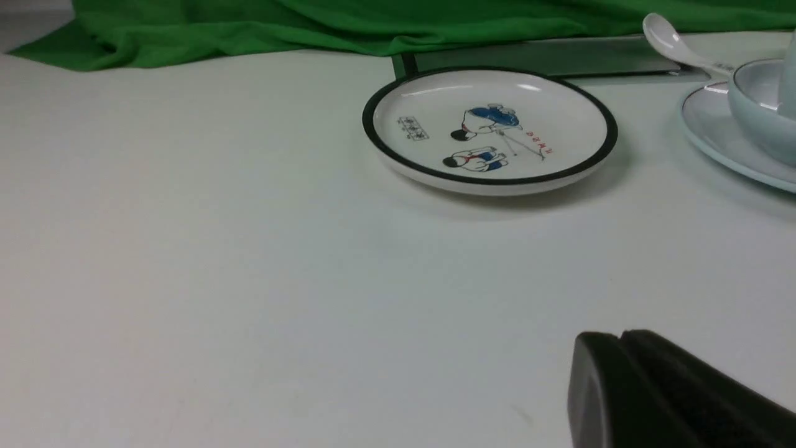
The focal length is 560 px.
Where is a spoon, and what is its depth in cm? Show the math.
Position in the image: (664, 39)
Edge pixels: (642, 22), (715, 73)
Apparent span = sqrt((715 - 642)^2 + (73 - 22)^2) = 89 px
True span: about 8.6 cm
Distance = focal length * true span / apparent span = 560 * 8.6 / 89 = 54.1 cm
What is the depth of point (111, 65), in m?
0.544
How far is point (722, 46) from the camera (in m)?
0.595
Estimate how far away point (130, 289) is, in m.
0.309
